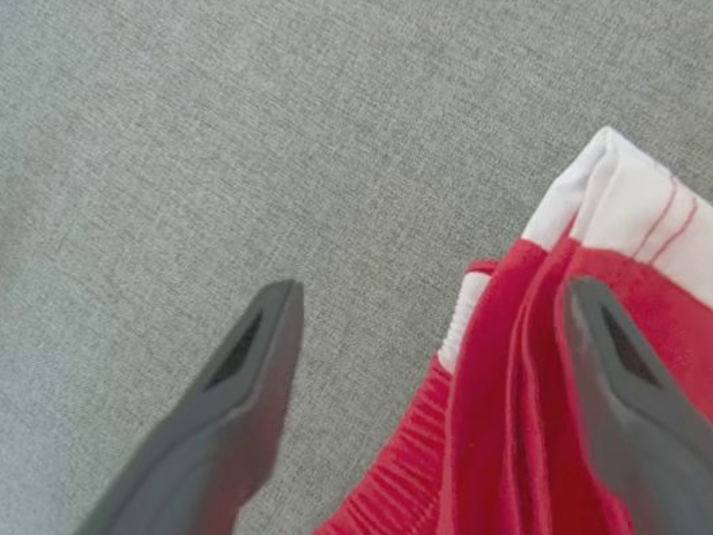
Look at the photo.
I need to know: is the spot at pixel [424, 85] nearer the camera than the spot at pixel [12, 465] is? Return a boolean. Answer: true
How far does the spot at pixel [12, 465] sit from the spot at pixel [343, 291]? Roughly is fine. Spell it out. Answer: one hundred forty-one millimetres
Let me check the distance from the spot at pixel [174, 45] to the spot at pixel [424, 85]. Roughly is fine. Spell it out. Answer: ninety-one millimetres
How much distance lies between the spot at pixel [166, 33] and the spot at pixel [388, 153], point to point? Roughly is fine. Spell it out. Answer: ninety-four millimetres
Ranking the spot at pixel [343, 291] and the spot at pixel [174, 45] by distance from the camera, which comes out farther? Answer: the spot at pixel [174, 45]
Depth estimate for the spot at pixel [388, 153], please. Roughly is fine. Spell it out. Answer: one hundred ninety-one millimetres
